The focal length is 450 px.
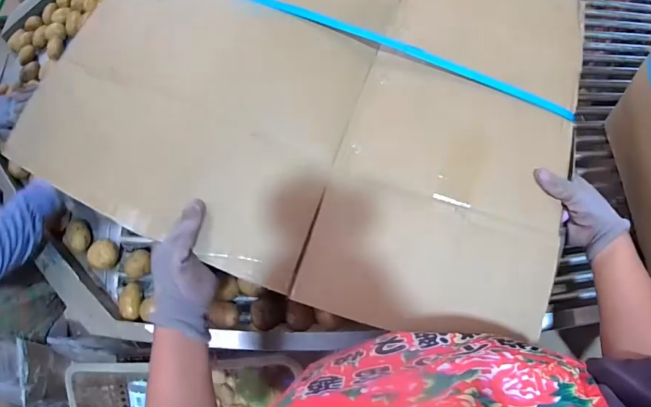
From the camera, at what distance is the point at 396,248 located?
455 mm

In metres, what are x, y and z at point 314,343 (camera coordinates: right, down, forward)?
(-0.018, 0.178, 0.553)

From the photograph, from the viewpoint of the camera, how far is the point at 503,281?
44.4 centimetres

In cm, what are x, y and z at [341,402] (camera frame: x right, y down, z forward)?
(0.7, 14.3, 30.0)

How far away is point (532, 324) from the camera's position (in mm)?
440

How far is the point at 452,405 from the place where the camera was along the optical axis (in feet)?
0.775

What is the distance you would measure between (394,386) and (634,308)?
0.270 metres

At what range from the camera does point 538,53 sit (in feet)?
1.696

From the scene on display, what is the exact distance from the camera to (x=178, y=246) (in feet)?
1.378

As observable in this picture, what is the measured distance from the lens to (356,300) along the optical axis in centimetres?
44.7

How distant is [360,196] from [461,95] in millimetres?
174

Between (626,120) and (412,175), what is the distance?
356 millimetres

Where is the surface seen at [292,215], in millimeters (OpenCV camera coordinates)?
(-34, 13, 464)

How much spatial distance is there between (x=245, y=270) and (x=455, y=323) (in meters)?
0.219

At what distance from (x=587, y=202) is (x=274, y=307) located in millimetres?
418

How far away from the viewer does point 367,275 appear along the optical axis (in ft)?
1.481

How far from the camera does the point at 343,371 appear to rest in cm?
35.9
